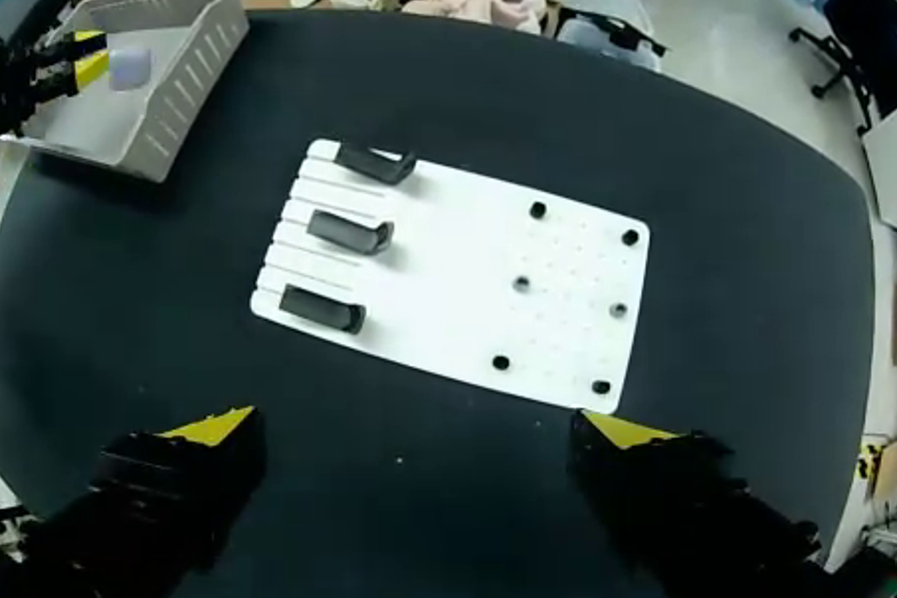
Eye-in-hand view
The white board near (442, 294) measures 157mm across.
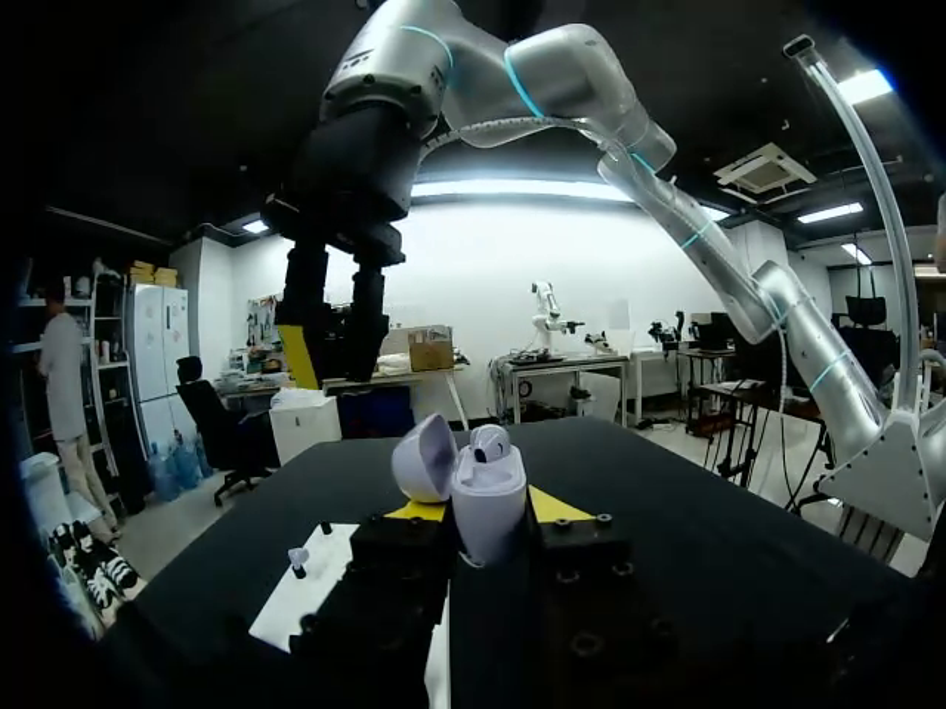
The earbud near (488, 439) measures 14mm across.
